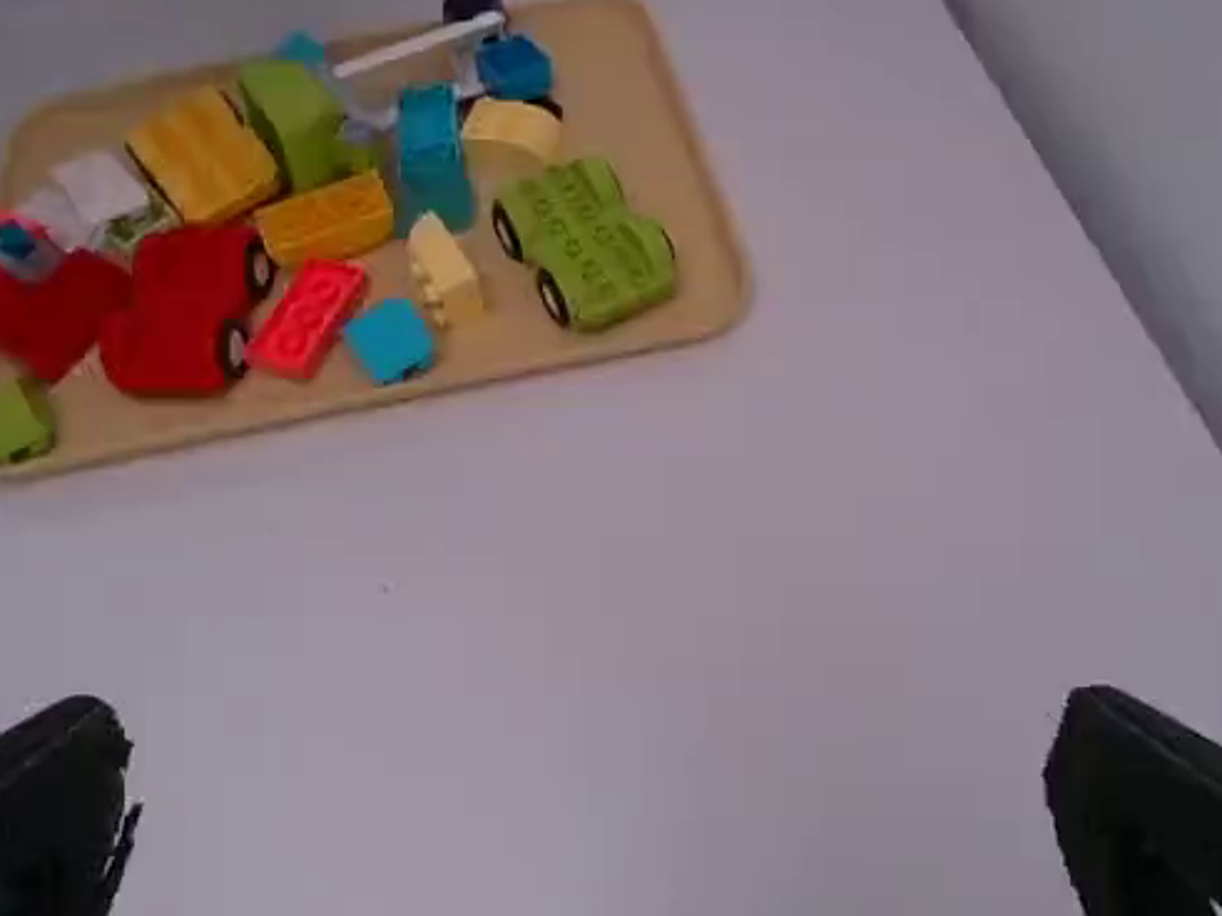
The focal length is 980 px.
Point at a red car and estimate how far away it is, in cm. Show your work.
Position in the image: (175, 342)
Opposite edges: (132, 291), (248, 329)
Size in the image = √((248 - 132)² + (329 - 291)²) = 122 px
True size ≈ 5.9 cm
Distance = focal length · true size / size in the image = 980 · 5.9 / 122 = 47.4 cm
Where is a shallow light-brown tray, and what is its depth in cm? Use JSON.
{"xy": [618, 93], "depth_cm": 54.9}
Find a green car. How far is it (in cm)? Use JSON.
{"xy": [601, 260], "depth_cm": 45.1}
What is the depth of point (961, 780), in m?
0.336
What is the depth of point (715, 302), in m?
0.460
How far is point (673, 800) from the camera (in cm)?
34.0
